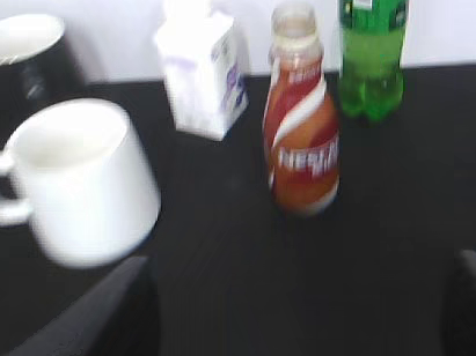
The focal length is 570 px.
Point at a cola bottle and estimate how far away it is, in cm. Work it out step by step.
Position in the image: (301, 121)
Edge pixels: (301, 4), (301, 214)
Size in pixels = 214 - 4 = 210 px
True size: about 15.6 cm
Depth = focal length * true size / size in pixels = 570 * 15.6 / 210 = 42.3 cm
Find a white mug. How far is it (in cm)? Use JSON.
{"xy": [101, 201], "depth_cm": 38.8}
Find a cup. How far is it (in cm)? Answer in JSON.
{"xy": [23, 86], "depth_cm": 49.4}
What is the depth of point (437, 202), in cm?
43.6
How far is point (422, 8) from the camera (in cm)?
56.7
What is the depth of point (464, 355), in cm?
10.5
